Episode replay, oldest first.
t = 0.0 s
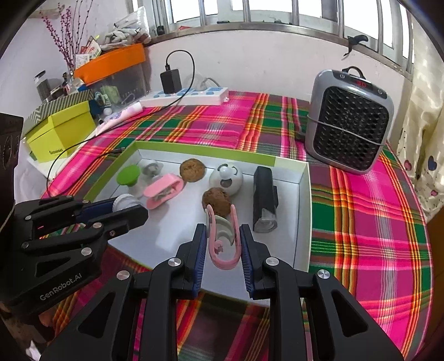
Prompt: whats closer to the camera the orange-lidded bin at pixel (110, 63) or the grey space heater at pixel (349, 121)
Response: the grey space heater

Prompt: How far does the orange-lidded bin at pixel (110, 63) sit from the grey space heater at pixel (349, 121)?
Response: 585 millimetres

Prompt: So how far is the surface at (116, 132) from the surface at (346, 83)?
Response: 443 millimetres

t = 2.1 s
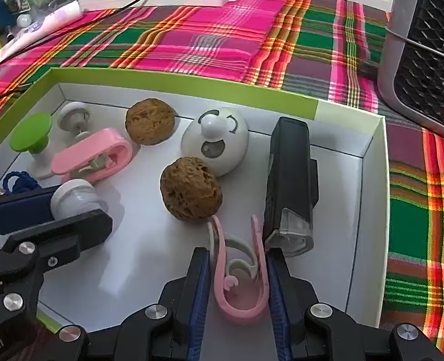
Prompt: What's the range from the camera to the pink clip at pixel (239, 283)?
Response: 109 millimetres

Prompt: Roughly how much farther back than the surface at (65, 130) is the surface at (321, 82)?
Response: 31 millimetres

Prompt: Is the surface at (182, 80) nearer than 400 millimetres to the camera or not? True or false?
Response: true

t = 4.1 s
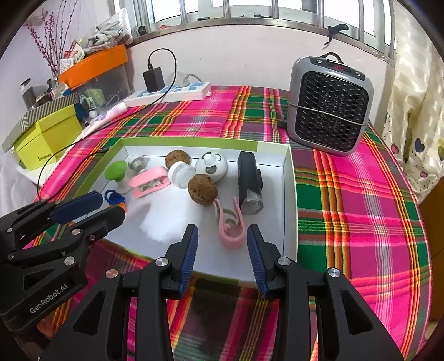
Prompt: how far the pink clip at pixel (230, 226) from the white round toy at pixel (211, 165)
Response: 72 millimetres

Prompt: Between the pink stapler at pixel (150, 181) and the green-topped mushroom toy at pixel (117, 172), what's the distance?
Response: 45 millimetres

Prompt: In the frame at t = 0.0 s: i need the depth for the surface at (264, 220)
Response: 138 millimetres

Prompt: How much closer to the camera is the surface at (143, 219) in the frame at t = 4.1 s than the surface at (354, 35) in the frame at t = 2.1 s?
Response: 95 millimetres

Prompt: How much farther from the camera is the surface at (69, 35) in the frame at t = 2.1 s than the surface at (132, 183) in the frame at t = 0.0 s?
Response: 128 millimetres

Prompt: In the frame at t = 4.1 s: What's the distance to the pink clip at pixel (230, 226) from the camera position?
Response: 145 millimetres

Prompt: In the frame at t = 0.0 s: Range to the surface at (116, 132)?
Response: 338 millimetres

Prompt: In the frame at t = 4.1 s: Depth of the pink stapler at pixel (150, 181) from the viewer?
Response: 181 millimetres

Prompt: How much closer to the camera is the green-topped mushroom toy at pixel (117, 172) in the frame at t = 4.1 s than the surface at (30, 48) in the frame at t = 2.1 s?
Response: 131 millimetres

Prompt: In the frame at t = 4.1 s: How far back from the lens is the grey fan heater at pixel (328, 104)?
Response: 162 millimetres

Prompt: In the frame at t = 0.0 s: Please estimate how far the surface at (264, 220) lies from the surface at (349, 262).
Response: 104 millimetres

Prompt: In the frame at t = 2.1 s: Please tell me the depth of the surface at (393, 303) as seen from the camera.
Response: 109 millimetres

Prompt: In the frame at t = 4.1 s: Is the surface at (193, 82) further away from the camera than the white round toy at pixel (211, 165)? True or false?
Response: true

